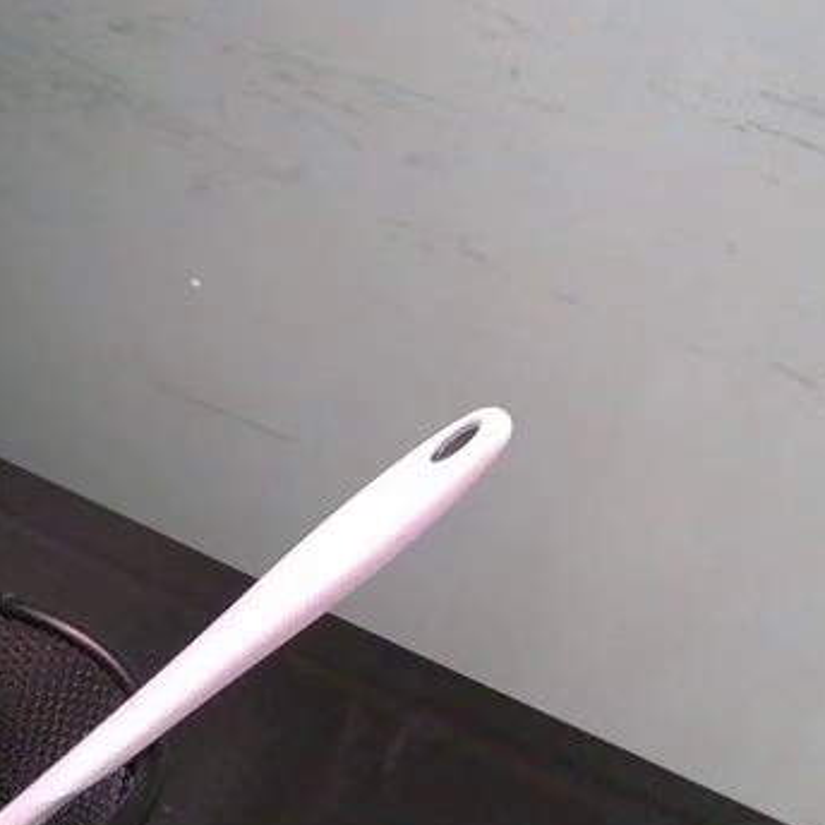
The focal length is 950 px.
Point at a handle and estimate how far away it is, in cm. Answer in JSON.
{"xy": [356, 540], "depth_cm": 16.8}
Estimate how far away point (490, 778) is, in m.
0.372
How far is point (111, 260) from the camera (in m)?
0.748
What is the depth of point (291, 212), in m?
0.691
